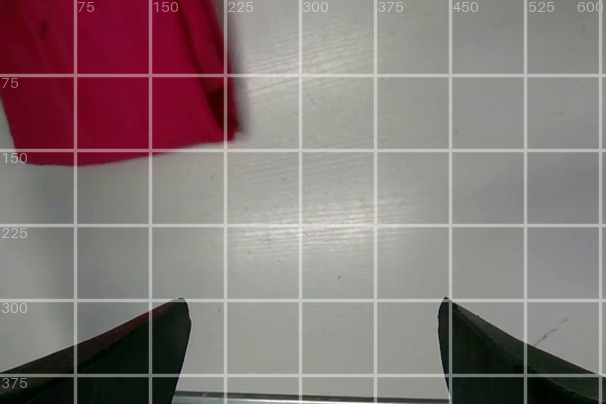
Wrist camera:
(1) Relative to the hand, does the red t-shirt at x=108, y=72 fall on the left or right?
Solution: Left.
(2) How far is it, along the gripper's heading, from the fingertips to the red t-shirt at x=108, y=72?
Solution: Approx. 11.5 inches.
